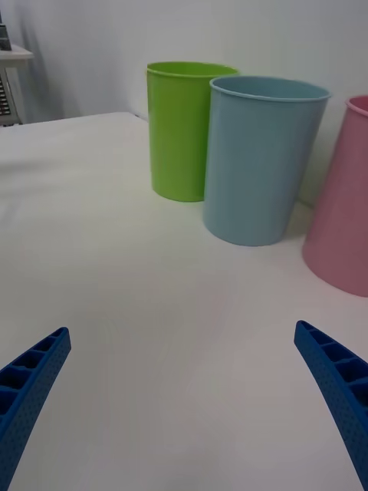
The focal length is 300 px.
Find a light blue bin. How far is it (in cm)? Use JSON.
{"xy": [260, 146], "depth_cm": 38.6}
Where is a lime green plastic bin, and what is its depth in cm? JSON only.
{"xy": [178, 101], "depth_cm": 47.4}
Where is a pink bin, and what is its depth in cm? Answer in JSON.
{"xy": [336, 244], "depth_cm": 39.4}
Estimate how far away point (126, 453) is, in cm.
25.1
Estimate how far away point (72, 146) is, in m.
0.81
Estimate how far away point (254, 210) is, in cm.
44.6
